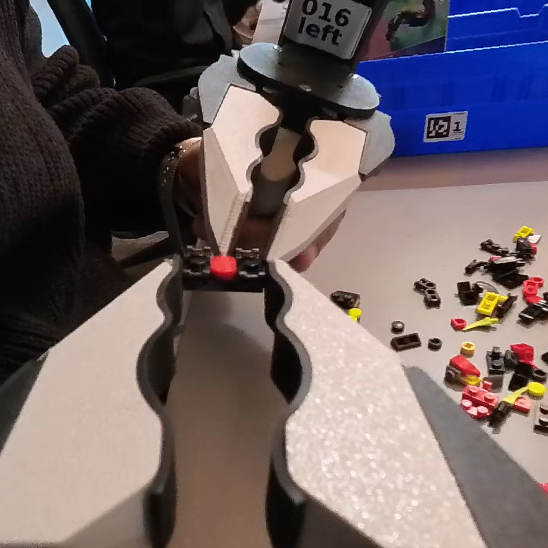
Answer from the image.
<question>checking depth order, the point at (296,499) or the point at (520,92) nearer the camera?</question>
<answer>point at (296,499)</answer>
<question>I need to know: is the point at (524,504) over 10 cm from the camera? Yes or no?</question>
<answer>no</answer>
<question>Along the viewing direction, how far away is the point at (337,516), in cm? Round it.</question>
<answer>7</answer>
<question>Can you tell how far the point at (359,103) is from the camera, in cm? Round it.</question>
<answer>25</answer>
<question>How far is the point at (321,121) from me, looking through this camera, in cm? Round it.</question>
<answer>23</answer>
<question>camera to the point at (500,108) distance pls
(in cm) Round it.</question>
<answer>54</answer>
